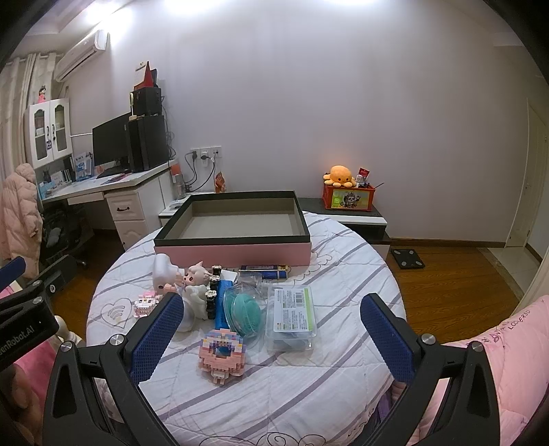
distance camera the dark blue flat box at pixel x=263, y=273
34.0 cm.
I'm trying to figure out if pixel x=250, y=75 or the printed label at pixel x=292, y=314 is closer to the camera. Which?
The printed label at pixel x=292, y=314.
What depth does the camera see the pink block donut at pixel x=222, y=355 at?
19.7 cm.
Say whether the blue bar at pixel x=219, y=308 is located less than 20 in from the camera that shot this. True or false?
True.
